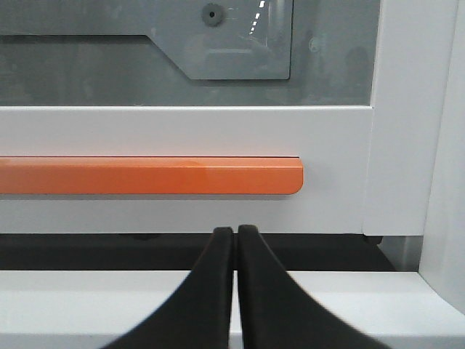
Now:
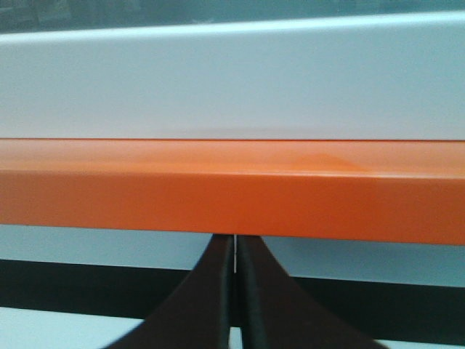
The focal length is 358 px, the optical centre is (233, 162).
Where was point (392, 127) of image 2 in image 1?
[213, 145]
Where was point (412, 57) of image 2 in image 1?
[216, 117]
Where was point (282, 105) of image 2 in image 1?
[168, 135]
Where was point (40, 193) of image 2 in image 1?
[52, 172]
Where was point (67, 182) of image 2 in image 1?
[66, 166]
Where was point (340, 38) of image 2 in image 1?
[188, 108]
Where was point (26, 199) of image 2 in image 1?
[44, 175]
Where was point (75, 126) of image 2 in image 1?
[68, 147]
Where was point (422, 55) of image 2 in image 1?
[219, 116]
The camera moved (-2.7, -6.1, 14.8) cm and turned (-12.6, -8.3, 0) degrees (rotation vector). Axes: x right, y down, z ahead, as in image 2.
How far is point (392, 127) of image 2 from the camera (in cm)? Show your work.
Match in image 1: (213, 145)
Lens distortion: small
Corrected for the turn = (213, 145) rotated by (12.6, 8.3, 0) degrees = (265, 64)
Disparity in x = 265 - 392 = -127 px
Pixels from centre = 265 - 233 = 32 px
Depth = (focal length * move right - pixels from centre * move ahead) / disparity = (358 * (-2.7) - 32 * 14.8) / (-127) = (-966.6 - 473.6) / (-127) = -1440.2 / (-127) = 11.3 cm
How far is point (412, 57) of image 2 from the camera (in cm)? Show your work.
Match in image 1: (216, 117)
Lens distortion: small
Corrected for the turn = (216, 117) rotated by (12.6, 8.3, 0) degrees = (269, 33)
Disparity in x = 269 - 412 = -143 px
Pixels from centre = 269 - 233 = 36 px
Depth = (focal length * move right - pixels from centre * move ahead) / disparity = (358 * (-2.7) - 36 * 14.8) / (-143) = (-966.6 - 532.8) / (-143) = -1499.4 / (-143) = 10.5 cm
